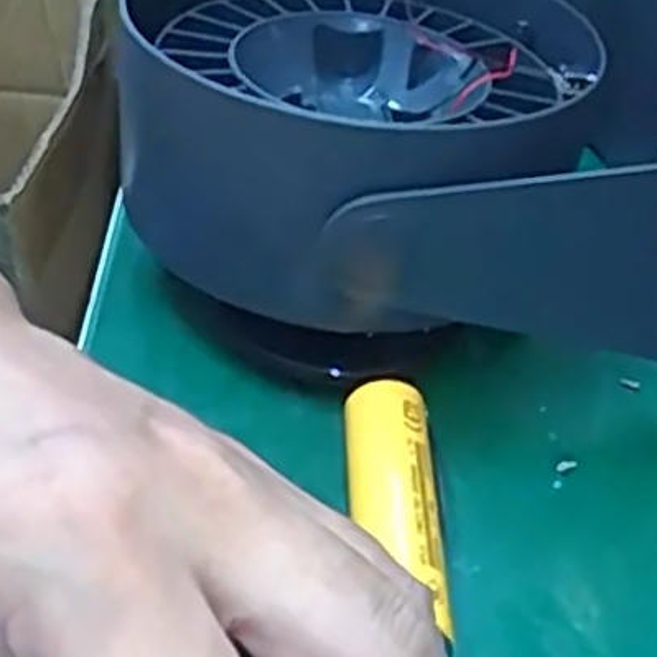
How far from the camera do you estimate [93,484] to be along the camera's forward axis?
182mm

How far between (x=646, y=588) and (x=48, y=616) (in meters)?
0.165

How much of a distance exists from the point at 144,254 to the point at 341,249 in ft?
0.307

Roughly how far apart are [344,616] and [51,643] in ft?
0.156

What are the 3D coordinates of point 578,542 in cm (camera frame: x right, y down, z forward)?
(6.7, 5.7, 28.6)

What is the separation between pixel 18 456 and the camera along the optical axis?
7.27 inches

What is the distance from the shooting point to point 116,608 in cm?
17.3

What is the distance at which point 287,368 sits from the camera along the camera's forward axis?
0.314 m

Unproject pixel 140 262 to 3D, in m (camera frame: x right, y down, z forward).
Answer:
(-0.061, -0.022, 0.349)

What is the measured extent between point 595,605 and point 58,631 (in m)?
0.149

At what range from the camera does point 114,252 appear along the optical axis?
1.167 ft

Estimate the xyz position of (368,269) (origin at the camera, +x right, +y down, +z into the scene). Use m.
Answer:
(0.011, -0.016, 0.279)

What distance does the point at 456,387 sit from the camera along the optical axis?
0.289 meters

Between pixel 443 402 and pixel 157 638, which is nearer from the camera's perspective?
pixel 157 638

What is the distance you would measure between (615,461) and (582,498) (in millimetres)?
16

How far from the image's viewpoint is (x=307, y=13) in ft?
1.159

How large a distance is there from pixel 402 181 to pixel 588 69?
0.315 feet

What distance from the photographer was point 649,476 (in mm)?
298

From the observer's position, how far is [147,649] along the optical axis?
0.561 feet
